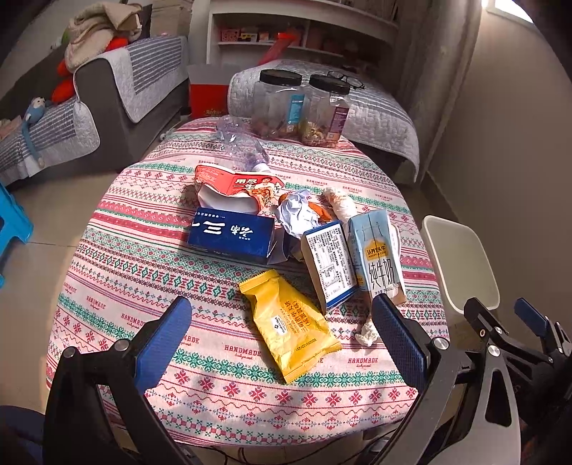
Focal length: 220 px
Prompt: Depth-wise, how much farther is the surface at (434, 313) than the surface at (370, 363)? Report lengths in centimeters. Round it. Number only.
Response: 5

Prompt: Please tell me the depth of the surface at (176, 79) as seen from the camera. Report lengths in centimeters. Round it. Number only.
Response: 84

Prompt: Depth to the surface at (301, 227), please. Report lengths in centimeters. Round it. Number only.
Response: 26

